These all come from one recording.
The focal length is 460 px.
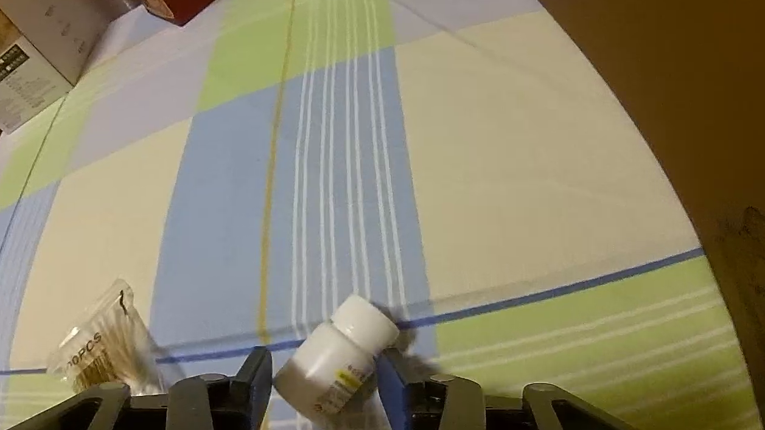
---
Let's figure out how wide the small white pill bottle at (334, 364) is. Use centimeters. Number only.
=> 2.8
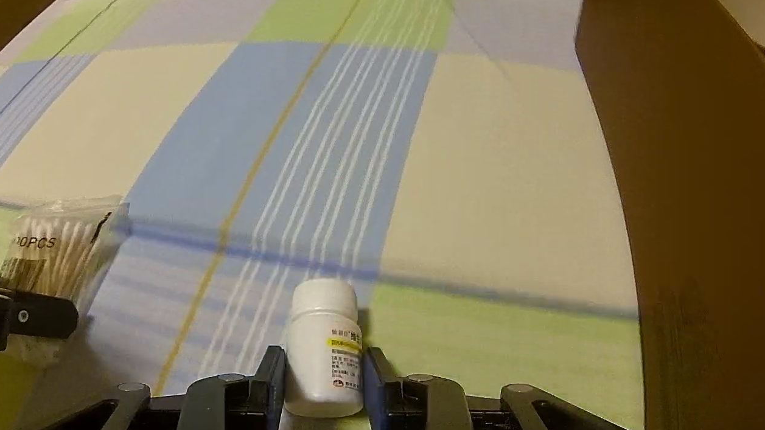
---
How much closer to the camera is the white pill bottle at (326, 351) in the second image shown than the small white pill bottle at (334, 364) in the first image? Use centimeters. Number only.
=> 2.5
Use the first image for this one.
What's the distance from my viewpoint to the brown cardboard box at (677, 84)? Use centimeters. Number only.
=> 12.1
